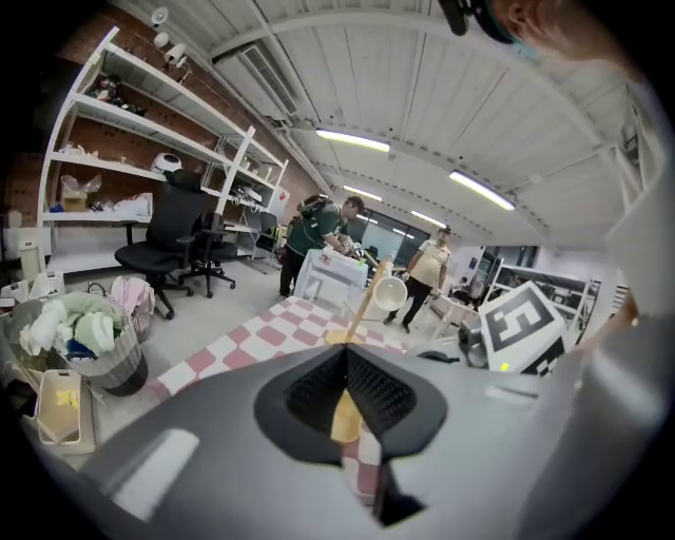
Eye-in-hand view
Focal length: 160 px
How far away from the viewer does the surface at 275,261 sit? 319 centimetres
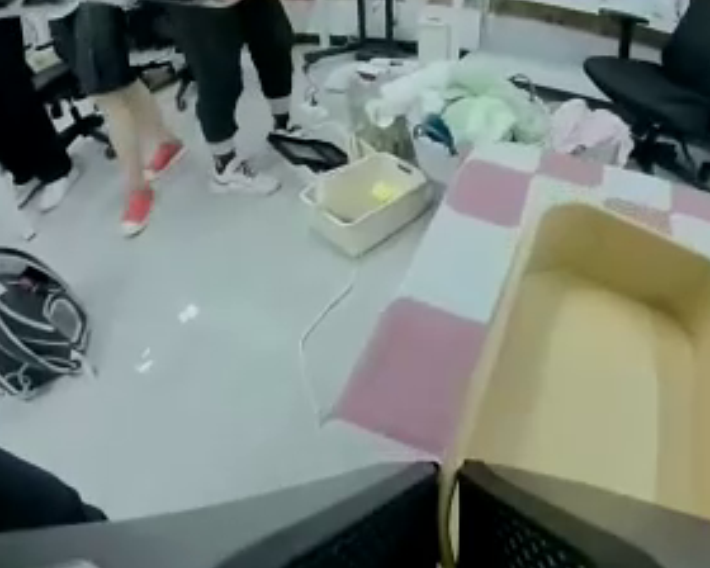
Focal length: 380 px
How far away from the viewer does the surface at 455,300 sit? 23 centimetres
